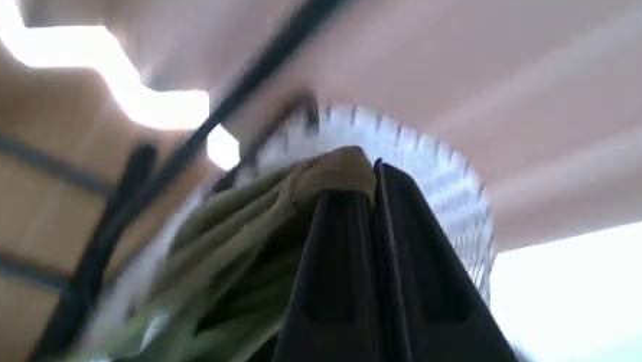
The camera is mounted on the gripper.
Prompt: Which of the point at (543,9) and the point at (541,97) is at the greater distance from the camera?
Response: The point at (541,97)

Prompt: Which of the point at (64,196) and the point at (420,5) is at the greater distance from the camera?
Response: The point at (64,196)

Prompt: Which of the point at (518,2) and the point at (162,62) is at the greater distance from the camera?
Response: The point at (162,62)

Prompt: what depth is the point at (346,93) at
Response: Approx. 73.6 centimeters

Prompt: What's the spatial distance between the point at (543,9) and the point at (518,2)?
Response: Approx. 3.2 centimeters

